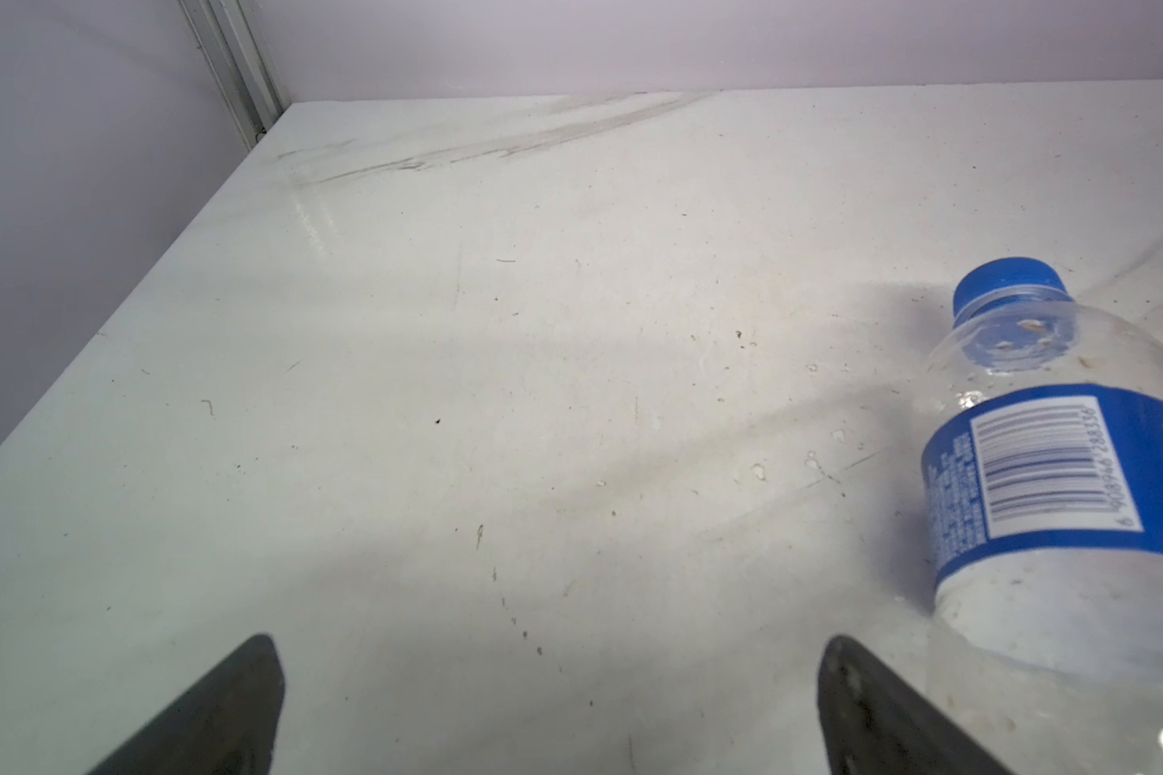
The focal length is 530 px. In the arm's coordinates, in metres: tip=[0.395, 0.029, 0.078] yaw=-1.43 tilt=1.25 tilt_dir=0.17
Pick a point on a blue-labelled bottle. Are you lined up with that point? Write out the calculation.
Blue-labelled bottle: at (1089, 489)
Spot straight below the gripper: (570, 753)
Gap right in the picture: about 0.113 m
Gap up in the picture: about 0.030 m
Picture right, in the arm's axes = (cos(yaw), sin(yaw)) = (cos(-1.43), sin(-1.43)) = (0.140, -0.990)
Picture up, in the arm's axes = (-sin(yaw), cos(yaw)) = (0.990, 0.140)
Move = gap right * picture right + gap up * picture up = 0.113 * (0.140, -0.990) + 0.030 * (0.990, 0.140) = (0.046, -0.108) m
Goal = tip + move = (0.395, 0.029) + (0.046, -0.108) = (0.441, -0.079) m
Distance to move = sqrt(0.046^2 + (-0.108)^2) = 0.117 m
Lined up (within 0.02 m)? 0.117 >= 0.02, so no
